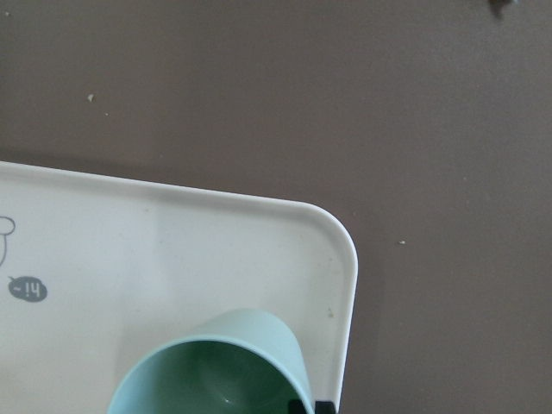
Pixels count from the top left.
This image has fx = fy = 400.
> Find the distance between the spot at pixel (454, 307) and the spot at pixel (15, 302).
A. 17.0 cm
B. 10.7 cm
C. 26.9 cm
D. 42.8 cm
C
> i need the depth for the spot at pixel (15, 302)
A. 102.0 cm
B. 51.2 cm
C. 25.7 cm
C
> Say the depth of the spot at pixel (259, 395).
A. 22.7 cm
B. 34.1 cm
A
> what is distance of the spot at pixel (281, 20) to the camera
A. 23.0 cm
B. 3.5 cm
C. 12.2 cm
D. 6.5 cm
A
